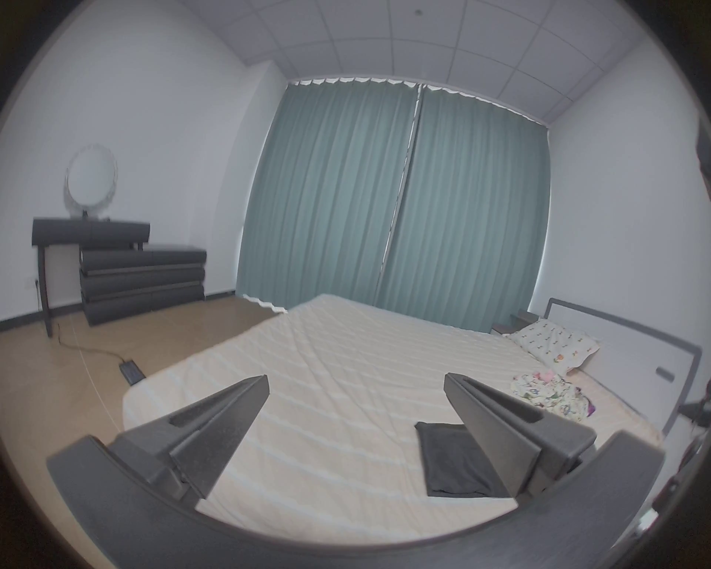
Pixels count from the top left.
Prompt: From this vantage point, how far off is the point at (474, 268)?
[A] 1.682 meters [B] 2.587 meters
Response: A

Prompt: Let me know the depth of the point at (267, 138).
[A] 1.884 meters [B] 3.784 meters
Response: A

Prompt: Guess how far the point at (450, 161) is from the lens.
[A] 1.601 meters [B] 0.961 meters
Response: A

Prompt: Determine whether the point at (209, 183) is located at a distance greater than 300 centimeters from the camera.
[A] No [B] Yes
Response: A

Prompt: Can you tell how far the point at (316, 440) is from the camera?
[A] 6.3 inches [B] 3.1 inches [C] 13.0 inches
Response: C

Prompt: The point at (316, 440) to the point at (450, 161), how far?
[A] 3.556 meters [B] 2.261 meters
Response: B

